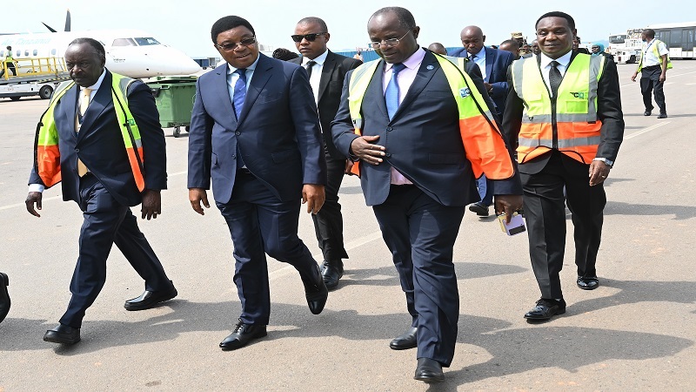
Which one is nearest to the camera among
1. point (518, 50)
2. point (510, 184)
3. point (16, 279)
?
point (510, 184)

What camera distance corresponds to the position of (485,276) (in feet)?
21.2

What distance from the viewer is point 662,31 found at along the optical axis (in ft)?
211

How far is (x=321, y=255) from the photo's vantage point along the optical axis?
7402mm

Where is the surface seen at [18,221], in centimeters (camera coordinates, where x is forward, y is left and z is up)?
(938, 354, -28)

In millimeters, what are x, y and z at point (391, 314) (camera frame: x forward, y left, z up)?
(5582, -275, -754)

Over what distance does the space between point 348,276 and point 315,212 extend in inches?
66.4

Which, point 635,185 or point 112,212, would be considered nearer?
point 112,212

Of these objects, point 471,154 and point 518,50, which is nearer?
point 471,154

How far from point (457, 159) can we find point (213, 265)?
3.30m

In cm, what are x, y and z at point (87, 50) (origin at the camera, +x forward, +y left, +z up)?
(529, 158, 88)

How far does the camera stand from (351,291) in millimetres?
6219

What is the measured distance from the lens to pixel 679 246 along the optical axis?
7.15 m

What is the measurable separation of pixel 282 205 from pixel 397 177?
858mm

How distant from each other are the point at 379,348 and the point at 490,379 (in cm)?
78

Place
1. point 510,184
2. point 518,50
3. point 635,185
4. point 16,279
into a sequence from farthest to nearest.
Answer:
point 518,50, point 635,185, point 16,279, point 510,184

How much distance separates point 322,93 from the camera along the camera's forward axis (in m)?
6.46

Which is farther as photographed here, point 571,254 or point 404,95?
point 571,254

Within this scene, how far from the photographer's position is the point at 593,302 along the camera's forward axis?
5648 millimetres

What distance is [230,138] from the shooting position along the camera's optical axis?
4.98 metres

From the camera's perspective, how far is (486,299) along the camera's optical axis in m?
5.83

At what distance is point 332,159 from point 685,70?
42.9 m

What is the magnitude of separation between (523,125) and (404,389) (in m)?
2.13
